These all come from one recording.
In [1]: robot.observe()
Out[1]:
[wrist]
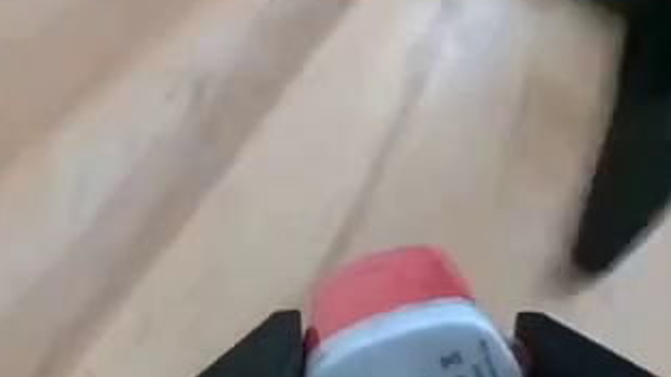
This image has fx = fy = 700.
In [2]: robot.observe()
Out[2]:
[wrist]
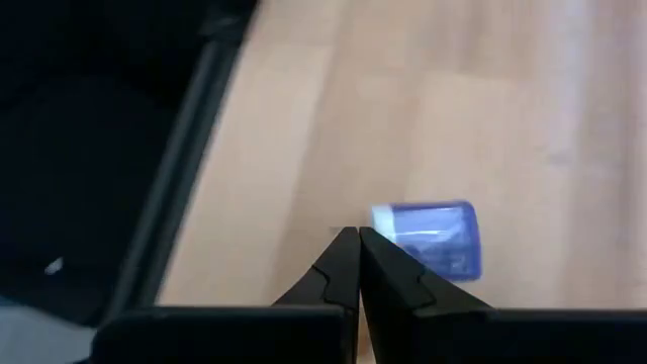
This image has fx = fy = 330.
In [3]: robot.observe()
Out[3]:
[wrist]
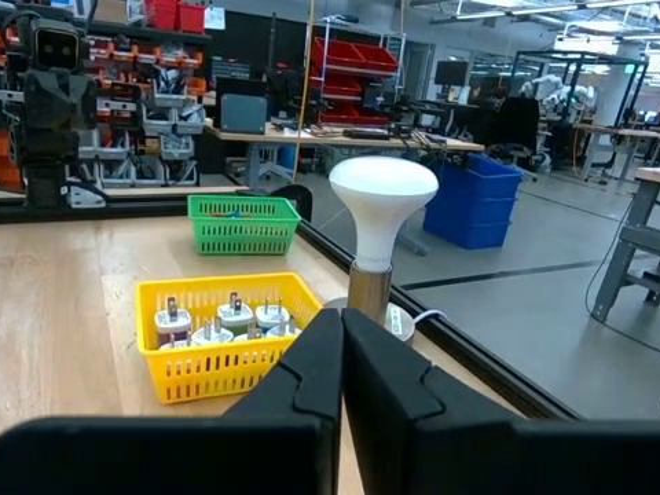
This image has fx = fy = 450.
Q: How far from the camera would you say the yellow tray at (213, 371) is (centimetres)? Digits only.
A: 32.5
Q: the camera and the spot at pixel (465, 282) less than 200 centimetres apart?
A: No
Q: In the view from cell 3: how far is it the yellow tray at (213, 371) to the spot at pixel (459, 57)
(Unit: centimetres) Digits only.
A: 547.1
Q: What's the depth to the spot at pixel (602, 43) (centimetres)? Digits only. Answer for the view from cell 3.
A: 498.0
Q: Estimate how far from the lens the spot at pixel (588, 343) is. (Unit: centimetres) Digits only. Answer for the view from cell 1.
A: 9.2
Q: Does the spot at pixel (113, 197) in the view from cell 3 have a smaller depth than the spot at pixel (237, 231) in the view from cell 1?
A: No
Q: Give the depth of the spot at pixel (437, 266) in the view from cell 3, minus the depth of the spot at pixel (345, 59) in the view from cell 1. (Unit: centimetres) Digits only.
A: 273.9
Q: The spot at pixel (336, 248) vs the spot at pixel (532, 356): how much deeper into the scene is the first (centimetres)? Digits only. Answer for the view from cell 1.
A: 13.5
